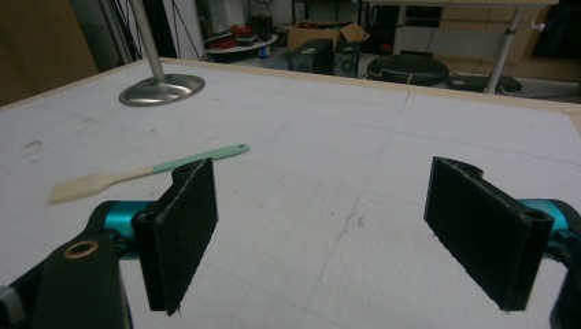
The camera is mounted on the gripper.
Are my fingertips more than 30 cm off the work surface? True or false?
false
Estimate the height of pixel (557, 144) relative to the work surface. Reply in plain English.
Pixel (557, 144) is 0.0 cm above the work surface.
